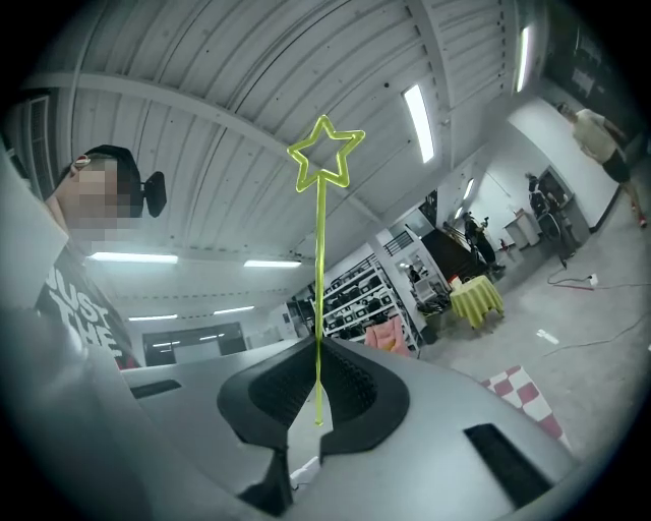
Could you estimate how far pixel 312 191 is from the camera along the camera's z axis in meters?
2.114

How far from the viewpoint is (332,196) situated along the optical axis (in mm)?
2361

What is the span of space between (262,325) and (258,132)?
6.011 m

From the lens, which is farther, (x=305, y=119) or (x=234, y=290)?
(x=234, y=290)

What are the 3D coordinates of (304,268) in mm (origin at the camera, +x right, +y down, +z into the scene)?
(-549, 186, 4306)

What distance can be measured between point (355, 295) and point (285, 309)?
414.9 centimetres

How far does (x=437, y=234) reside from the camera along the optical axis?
690.7cm

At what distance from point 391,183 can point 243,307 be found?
5.176 metres

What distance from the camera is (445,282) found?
4.000 meters

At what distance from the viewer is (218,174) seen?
1309mm

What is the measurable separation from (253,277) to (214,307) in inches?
72.22

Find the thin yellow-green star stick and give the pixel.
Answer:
[319, 294]

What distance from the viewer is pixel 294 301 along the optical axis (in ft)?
22.887

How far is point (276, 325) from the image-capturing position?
5.886m

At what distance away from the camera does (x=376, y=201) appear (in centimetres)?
294.4

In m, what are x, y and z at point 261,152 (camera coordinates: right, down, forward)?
(-0.641, -1.129, 1.336)

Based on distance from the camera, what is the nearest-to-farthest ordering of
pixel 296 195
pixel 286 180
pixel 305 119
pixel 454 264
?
pixel 305 119
pixel 286 180
pixel 296 195
pixel 454 264

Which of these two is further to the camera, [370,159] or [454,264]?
[454,264]
